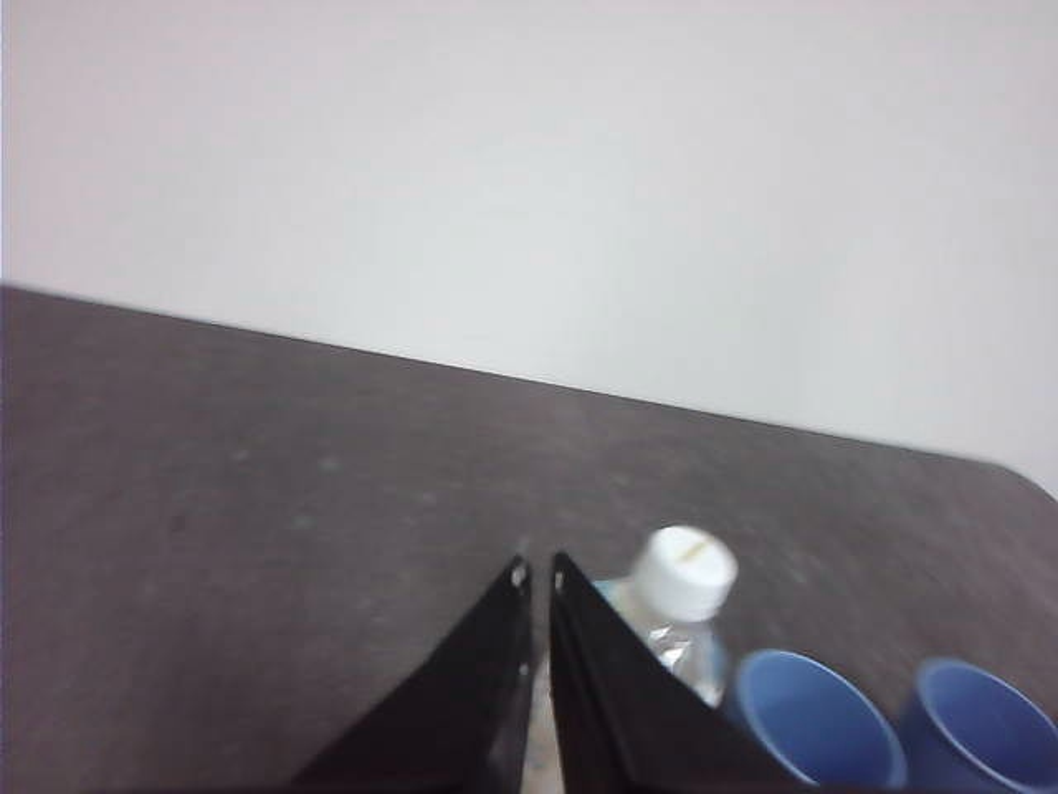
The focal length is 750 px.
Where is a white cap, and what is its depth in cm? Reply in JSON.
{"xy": [685, 571], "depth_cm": 25.8}
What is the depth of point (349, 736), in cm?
7.4
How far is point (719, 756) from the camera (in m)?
0.070
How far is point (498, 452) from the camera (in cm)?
67.0
